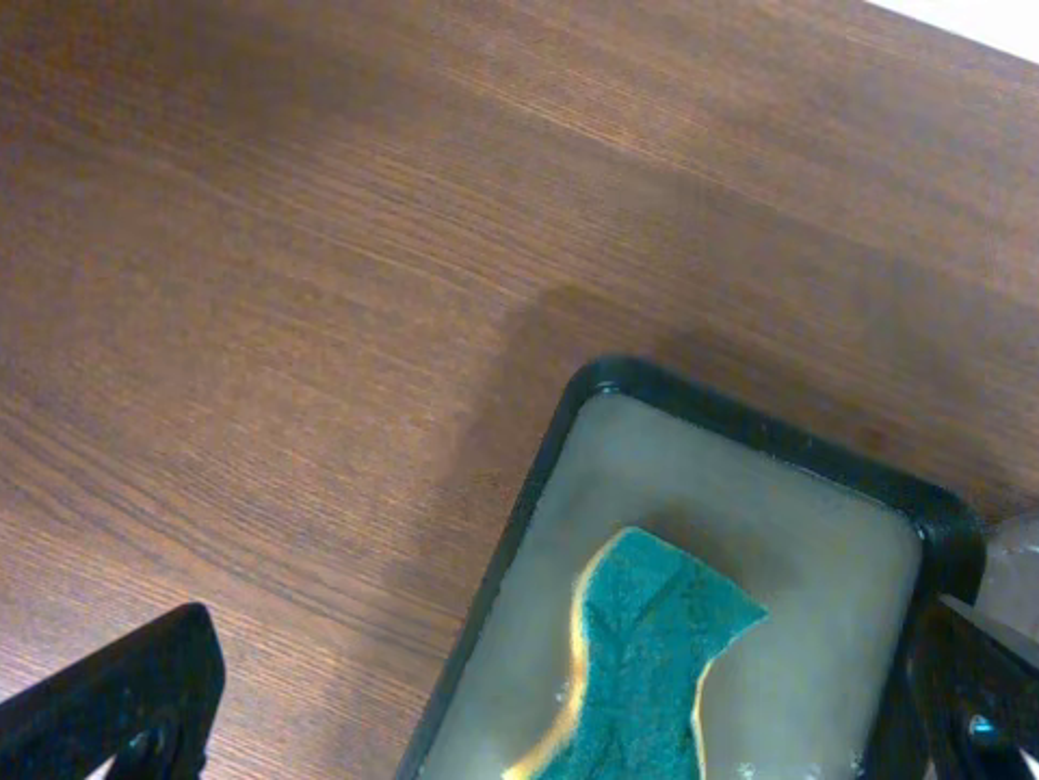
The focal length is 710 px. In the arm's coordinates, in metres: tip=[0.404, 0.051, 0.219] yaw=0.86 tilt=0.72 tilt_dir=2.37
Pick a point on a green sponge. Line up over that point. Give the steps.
Green sponge: at (663, 614)
Where the gripper would land: (543, 599)
Error right in the picture: about 0.049 m
Error up in the picture: about -0.004 m
Picture right, in the arm's axes = (cos(yaw), sin(yaw)) = (cos(0.86), sin(0.86)) = (0.652, 0.758)
Picture up, in the arm's axes = (-sin(yaw), cos(yaw)) = (-0.758, 0.652)
Move = error right * picture right + error up * picture up = 0.049 * (0.652, 0.758) + (-0.004) * (-0.758, 0.652) = (0.035, 0.035) m
Target = tip + move = (0.404, 0.051) + (0.035, 0.035) = (0.439, 0.086) m
Distance to move = sqrt(0.035^2 + 0.035^2) = 0.049 m
Lined up before moving (within 0.02 m)? 0.049 >= 0.02, so no
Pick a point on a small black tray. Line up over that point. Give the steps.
Small black tray: at (923, 501)
Where the gripper would land: (543, 599)
Error right in the picture: about 0.168 m
Error up in the picture: about 0.043 m
Picture right, in the arm's axes = (cos(yaw), sin(yaw)) = (cos(0.86), sin(0.86)) = (0.652, 0.758)
Picture up, in the arm's axes = (-sin(yaw), cos(yaw)) = (-0.758, 0.652)
Move = error right * picture right + error up * picture up = 0.168 * (0.652, 0.758) + 0.043 * (-0.758, 0.652) = (0.077, 0.155) m
Target = tip + move = (0.404, 0.051) + (0.077, 0.155) = (0.481, 0.206) m
Distance to move = sqrt(0.077^2 + 0.155^2) = 0.173 m
Lined up before moving (within 0.02 m)? 0.173 >= 0.02, so no
